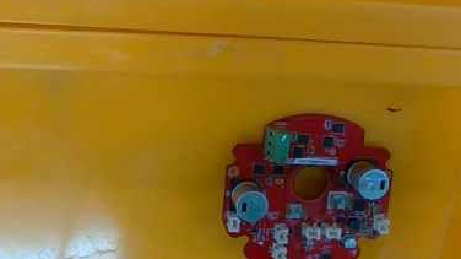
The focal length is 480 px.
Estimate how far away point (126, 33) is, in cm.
17.0
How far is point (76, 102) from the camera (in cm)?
24.4
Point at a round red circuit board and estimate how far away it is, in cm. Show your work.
Location: (307, 206)
Opposite edges: (225, 191), (389, 200)
Apparent span = sqrt((389 - 225)**2 + (200 - 191)**2) = 164 px
True span ~ 9.1 cm
Distance from the camera = focal length * true span / apparent span = 480 * 9.1 / 164 = 26.6 cm
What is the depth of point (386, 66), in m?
0.18
